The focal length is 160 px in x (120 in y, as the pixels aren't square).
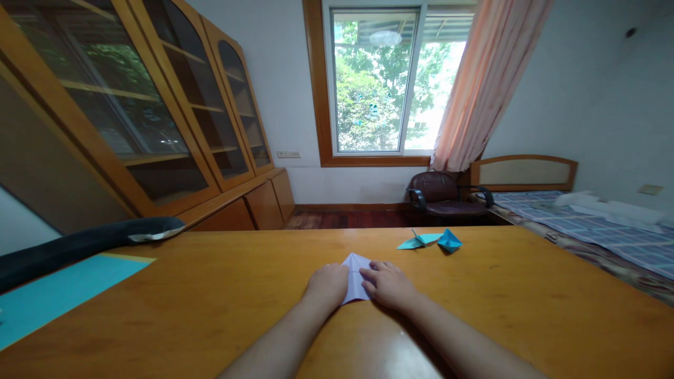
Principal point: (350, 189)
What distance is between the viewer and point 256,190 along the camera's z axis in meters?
1.17

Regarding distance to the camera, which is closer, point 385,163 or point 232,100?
point 232,100

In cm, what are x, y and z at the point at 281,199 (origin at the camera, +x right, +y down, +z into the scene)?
(-67.2, 13.1, 160.2)

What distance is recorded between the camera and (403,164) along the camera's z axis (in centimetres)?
190.1

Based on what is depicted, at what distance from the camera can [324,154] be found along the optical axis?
1702 millimetres

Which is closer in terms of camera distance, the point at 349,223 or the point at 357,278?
the point at 357,278

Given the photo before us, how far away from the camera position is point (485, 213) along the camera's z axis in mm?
1337

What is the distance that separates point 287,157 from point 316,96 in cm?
81.2

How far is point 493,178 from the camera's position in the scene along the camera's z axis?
1763mm

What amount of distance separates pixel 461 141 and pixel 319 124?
1.36 meters

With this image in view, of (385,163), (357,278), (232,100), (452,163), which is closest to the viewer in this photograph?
(357,278)

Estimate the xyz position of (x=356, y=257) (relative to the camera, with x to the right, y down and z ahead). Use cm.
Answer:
(1.6, 26.5, 48.1)

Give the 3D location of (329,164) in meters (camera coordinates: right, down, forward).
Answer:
(-0.218, -0.347, 1.748)

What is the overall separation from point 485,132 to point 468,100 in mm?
415

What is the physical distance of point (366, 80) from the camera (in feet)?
16.55

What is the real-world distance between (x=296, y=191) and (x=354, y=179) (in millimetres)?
686

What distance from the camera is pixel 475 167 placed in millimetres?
1650

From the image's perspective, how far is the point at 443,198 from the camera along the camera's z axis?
179.7 cm

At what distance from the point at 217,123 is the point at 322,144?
1048 millimetres

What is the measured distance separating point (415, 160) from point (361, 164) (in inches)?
23.53

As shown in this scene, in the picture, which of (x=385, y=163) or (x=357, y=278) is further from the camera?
(x=385, y=163)

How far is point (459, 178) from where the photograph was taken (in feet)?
5.71

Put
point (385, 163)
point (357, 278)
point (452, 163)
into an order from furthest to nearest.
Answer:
point (385, 163) > point (452, 163) > point (357, 278)
